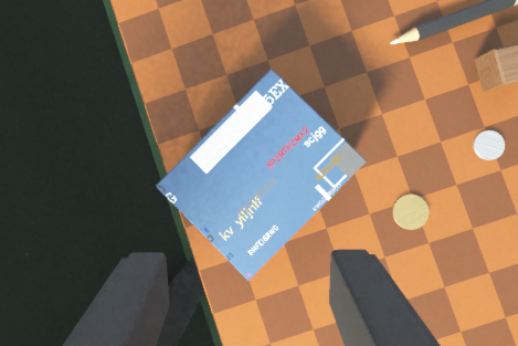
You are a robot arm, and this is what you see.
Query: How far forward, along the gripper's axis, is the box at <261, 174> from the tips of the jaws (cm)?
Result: Approximately 11.1 cm.
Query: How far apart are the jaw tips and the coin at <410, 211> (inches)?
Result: The fingertips are 7.3 in from the coin at <410, 211>.
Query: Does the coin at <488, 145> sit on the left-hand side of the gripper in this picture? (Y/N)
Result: N
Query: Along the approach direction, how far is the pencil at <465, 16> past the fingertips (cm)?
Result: Approximately 16.8 cm.
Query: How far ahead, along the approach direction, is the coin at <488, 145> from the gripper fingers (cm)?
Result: Looks like 15.1 cm.
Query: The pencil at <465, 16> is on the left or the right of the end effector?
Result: My answer: right.
